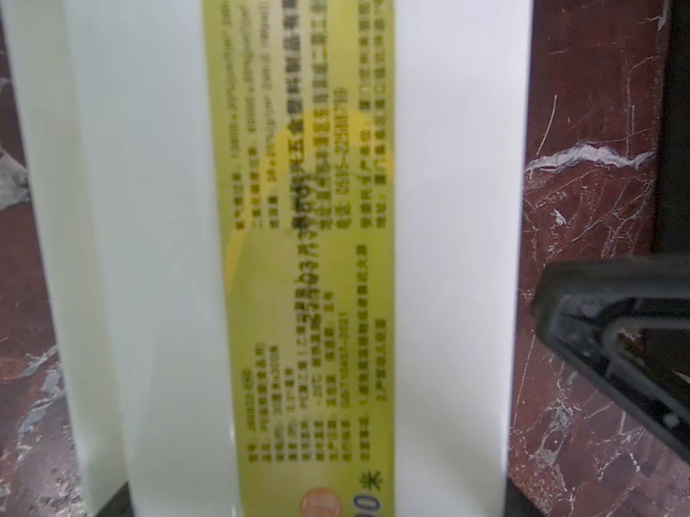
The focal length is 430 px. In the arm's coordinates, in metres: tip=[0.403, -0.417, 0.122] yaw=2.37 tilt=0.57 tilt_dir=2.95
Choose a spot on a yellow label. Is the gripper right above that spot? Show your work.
Yellow label: pixel (303, 204)
Where the gripper would land: (316, 493)
Error right in the image ≈ -0.008 m
Error up in the image ≈ 0.062 m
Image right, in the arm's axes = (cos(yaw), sin(yaw)) = (cos(2.37), sin(2.37)) = (-0.717, 0.697)
Image up, in the arm's axes = (-sin(yaw), cos(yaw)) = (-0.697, -0.717)
Move = error right × image right + error up × image up = -0.008 × (-0.717, 0.697) + 0.062 × (-0.697, -0.717) = (-0.037, -0.050) m
Goal = tip + move = (0.403, -0.417) + (-0.037, -0.050) = (0.366, -0.467) m
Length of the move = √((-0.037)² + (-0.050)²) = 0.062 m
Lined up (within 0.02 m)? 0.062 ≥ 0.02, so no
